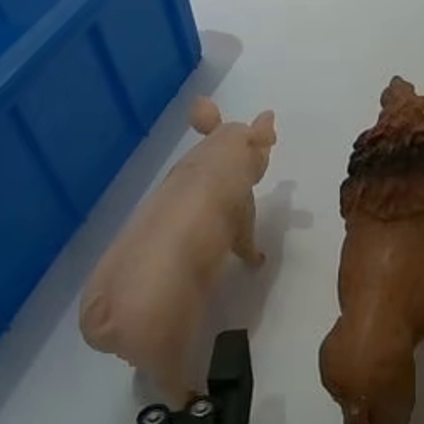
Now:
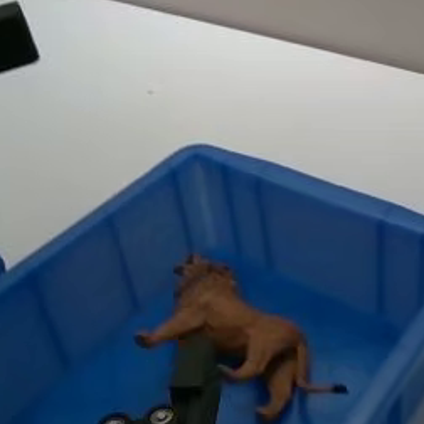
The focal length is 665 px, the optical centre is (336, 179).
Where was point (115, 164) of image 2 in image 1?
out of view
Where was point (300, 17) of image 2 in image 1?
out of view
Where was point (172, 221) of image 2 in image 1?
out of view
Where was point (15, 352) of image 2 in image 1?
out of view
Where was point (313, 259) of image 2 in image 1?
out of view
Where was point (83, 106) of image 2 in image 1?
out of view
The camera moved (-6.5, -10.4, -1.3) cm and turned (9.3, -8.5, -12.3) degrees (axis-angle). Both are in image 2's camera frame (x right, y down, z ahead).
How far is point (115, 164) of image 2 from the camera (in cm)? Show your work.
Match in image 1: out of view, so can't triangulate
Depth by eye: about 48.8 cm
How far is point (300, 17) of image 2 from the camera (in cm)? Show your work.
Match in image 1: out of view, so can't triangulate
Depth by eye: about 63.3 cm
